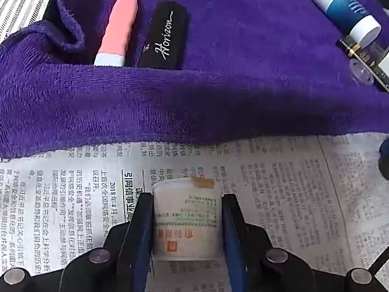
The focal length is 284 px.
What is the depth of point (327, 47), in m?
0.222
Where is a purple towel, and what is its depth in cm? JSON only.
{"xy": [237, 86], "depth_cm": 12.8}
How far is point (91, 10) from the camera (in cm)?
17.1
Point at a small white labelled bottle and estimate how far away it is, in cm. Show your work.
Position in the image: (186, 216)
Endpoints: (154, 219), (220, 219)
Apparent span = 220 - 154 = 66 px
True span: about 2.5 cm
Distance = focal length * true span / apparent span = 284 * 2.5 / 66 = 10.8 cm
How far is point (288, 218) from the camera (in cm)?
13.9
